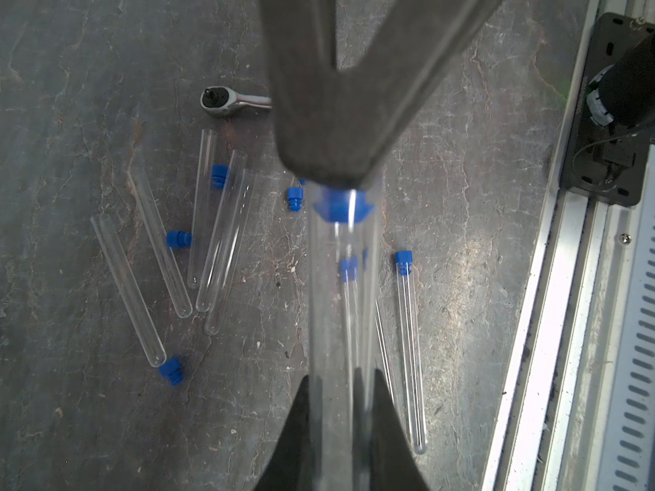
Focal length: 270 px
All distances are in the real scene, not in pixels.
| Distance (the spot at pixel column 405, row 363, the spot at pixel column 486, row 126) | 9.3 inches |
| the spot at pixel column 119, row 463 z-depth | 9.9 inches |
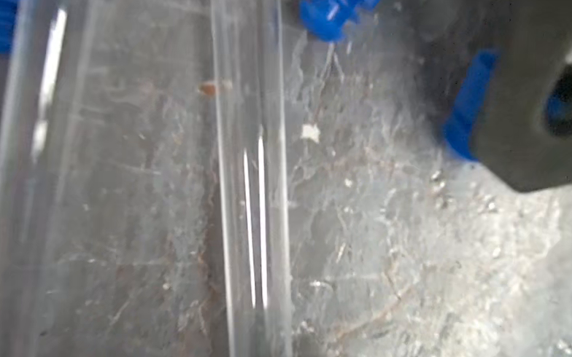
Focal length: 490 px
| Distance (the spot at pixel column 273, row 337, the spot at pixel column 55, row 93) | 2.9 inches |
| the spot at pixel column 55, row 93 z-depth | 4.4 inches |
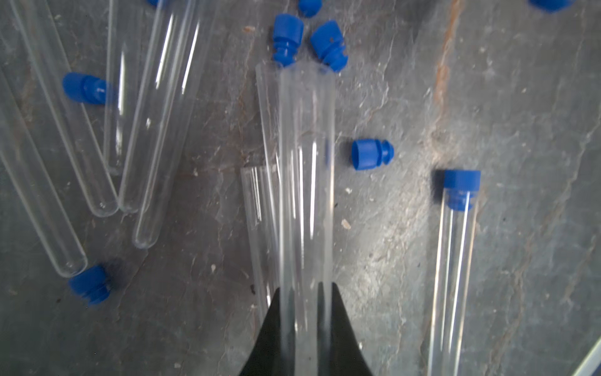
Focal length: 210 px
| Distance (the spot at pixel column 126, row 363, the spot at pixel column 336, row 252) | 6.3 inches |
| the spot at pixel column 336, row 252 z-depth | 5.0 inches |
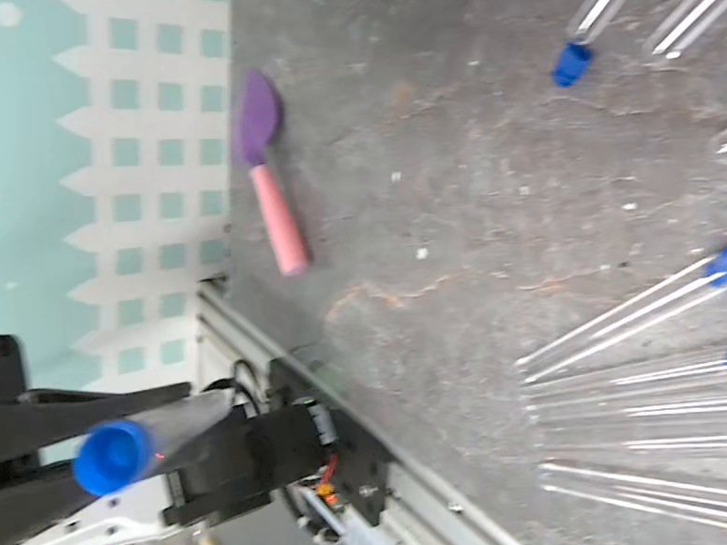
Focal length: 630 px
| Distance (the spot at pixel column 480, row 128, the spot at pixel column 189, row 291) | 21.1 inches |
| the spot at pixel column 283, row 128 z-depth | 24.0 inches |
